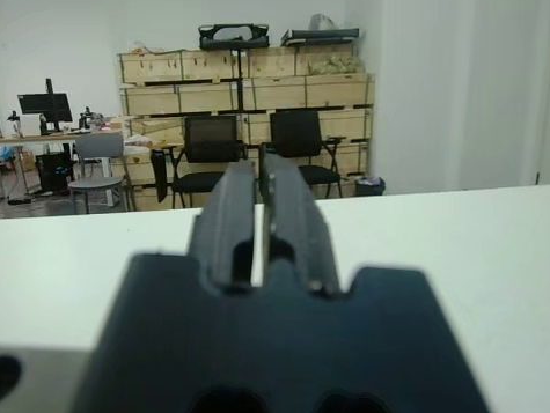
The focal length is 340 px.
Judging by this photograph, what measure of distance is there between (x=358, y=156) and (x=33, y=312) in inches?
105.63

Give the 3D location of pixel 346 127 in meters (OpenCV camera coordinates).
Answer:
(0.570, -0.629, 2.743)

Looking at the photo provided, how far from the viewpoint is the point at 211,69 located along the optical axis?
2626 millimetres

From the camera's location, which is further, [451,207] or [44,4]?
[44,4]

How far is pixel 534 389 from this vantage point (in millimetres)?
241

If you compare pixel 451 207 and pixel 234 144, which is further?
pixel 234 144

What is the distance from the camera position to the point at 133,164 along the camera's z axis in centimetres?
246.4

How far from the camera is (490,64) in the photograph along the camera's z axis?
2.362 metres

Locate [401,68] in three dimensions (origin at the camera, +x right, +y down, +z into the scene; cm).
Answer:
(87.9, -96.4, 241.5)

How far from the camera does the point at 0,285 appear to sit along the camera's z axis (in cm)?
40.2

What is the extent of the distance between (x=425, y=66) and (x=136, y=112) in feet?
7.173

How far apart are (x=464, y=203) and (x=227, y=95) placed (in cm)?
227.9

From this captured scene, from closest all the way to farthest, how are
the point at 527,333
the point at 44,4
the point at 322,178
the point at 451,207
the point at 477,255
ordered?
the point at 527,333 < the point at 477,255 < the point at 451,207 < the point at 322,178 < the point at 44,4

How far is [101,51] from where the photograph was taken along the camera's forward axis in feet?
11.378

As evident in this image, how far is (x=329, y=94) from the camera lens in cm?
268.7

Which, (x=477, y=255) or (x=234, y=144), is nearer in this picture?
(x=477, y=255)

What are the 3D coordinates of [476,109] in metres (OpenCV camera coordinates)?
(1.406, -0.683, 2.454)

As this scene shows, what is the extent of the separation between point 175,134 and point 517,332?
2655 mm

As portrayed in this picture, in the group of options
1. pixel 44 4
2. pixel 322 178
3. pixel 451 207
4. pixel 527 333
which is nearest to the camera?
pixel 527 333

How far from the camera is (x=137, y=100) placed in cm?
265.3

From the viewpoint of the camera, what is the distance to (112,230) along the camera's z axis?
575 mm

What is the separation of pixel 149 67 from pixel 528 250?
276.6 cm

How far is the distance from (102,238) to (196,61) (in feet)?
7.890
